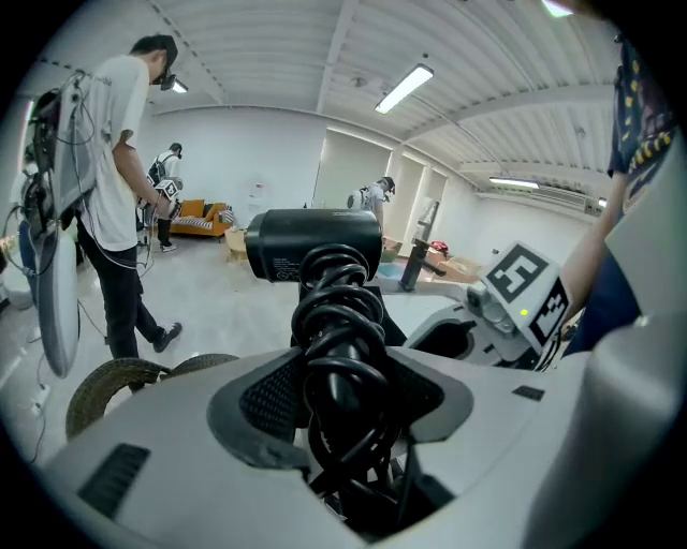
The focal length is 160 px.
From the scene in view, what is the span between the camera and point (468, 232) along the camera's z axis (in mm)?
4598

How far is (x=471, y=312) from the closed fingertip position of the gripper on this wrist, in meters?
0.157

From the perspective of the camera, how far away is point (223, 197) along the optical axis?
277.1 centimetres

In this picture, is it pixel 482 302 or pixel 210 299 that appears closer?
pixel 482 302

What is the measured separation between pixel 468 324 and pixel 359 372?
6.26 inches

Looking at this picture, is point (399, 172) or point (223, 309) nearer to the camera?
point (223, 309)

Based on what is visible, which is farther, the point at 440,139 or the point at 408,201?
the point at 408,201

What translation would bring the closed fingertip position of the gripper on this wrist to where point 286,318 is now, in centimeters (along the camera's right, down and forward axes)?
(-49.5, 38.0, 128.1)

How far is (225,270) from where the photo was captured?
6.016 feet

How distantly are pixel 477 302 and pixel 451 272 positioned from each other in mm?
3255

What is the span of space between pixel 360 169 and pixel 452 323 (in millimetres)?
3928

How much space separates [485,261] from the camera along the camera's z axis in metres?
4.021

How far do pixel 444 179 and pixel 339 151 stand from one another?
3145mm

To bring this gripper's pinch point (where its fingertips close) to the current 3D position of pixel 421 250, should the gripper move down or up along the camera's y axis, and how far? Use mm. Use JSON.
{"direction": "up", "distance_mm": 127}

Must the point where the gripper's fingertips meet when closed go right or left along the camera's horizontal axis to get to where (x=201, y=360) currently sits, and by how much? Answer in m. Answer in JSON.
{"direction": "left", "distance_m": 0.537}

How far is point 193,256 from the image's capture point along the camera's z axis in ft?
6.282

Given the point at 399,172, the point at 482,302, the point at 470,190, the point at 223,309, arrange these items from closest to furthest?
the point at 482,302, the point at 223,309, the point at 399,172, the point at 470,190

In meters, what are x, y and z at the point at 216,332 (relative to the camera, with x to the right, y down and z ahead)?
(-0.957, 0.480, 1.031)

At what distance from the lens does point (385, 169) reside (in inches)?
134.77

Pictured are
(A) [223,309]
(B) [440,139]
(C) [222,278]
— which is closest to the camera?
(A) [223,309]

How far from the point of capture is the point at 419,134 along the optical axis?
2.446 metres

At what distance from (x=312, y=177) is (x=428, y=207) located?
3.326m

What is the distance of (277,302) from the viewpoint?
1562 millimetres

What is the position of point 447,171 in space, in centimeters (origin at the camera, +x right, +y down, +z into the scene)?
(300.8, -282.4, 363.1)

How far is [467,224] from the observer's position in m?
4.466

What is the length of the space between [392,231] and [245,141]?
398.9cm

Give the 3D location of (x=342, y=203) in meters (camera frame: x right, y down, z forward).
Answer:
(0.068, -1.551, 3.518)
